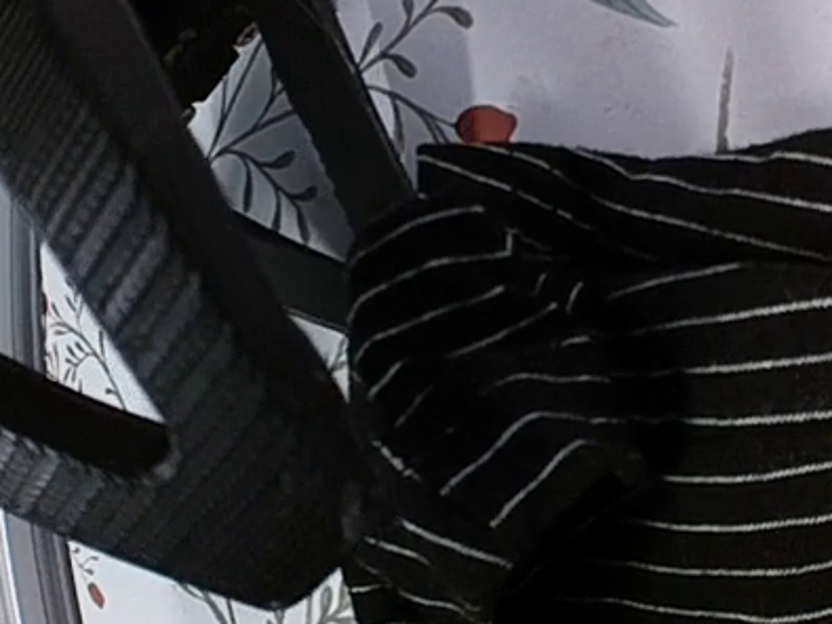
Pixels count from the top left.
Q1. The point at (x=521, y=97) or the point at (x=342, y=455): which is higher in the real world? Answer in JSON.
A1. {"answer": "point at (x=342, y=455)"}

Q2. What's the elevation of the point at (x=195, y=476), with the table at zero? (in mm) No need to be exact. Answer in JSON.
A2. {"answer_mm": 64}

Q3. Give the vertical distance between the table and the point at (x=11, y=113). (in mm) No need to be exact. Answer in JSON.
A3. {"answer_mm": 80}

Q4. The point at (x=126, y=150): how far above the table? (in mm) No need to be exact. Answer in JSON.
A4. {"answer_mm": 74}

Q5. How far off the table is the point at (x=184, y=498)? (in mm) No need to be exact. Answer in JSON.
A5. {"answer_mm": 64}

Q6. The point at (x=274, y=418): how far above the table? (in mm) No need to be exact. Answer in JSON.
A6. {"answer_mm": 63}

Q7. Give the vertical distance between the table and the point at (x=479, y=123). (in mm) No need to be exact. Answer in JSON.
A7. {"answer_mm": 0}

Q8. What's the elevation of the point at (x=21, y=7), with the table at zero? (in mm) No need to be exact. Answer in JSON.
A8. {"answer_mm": 82}

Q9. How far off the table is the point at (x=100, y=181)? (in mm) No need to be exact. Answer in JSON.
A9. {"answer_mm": 75}

